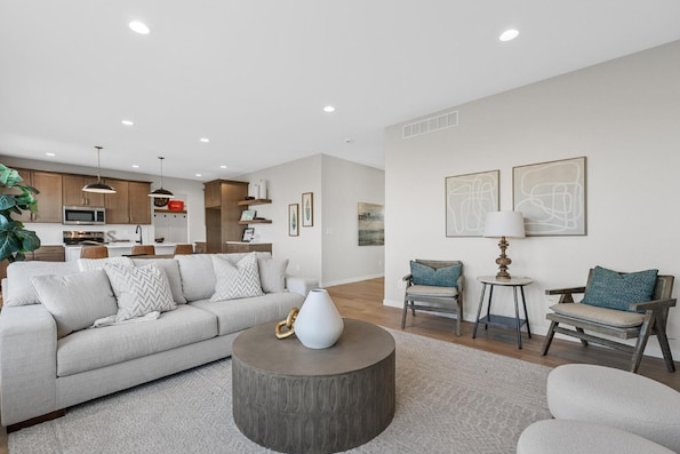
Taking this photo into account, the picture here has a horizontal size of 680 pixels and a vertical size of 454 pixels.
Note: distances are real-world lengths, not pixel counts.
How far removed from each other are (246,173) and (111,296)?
606 centimetres

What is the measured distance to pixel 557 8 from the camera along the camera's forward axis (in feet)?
7.60

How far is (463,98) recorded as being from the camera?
3855mm

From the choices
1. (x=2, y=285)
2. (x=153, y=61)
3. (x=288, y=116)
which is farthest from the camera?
(x=288, y=116)

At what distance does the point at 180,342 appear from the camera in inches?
92.2

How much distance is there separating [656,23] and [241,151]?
5571 mm

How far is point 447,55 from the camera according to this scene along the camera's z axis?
2.89 meters

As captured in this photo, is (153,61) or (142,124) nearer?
(153,61)

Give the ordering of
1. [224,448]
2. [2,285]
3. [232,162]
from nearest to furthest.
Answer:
1. [224,448]
2. [2,285]
3. [232,162]

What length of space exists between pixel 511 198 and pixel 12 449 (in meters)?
4.44

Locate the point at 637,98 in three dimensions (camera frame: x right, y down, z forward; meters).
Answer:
(2.67, -1.15, 2.95)

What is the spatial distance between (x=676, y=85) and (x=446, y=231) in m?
2.37

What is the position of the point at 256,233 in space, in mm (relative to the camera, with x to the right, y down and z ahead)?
(-2094, 175, 7826)

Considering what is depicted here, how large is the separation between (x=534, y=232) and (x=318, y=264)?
12.7 feet

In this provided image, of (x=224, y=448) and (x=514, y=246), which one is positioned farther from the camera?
(x=514, y=246)

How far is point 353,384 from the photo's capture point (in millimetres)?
1616

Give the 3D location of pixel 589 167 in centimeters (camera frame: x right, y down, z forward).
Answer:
(242, -58, 316)

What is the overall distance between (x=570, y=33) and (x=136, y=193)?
8.51m

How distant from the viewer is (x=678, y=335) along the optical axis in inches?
109

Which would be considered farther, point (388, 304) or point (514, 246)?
point (388, 304)

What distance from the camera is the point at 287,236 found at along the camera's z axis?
6.97 metres

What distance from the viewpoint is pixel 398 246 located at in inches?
182

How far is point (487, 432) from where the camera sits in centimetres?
179
